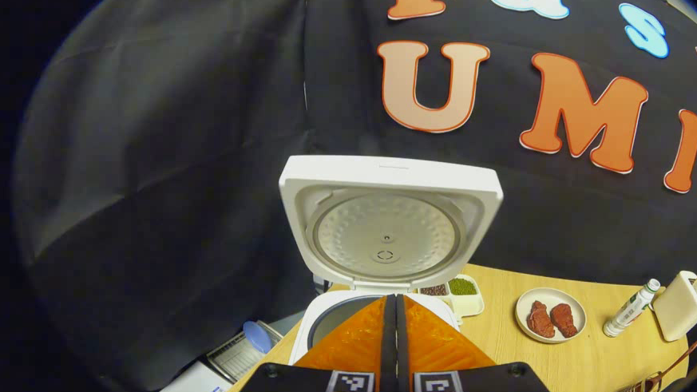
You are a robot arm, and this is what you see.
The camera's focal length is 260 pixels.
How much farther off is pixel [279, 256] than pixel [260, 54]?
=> ~322 mm
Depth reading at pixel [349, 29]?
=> ~713 mm
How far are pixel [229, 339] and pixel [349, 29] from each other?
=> ~1440 mm
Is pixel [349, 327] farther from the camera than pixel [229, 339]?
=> Nope
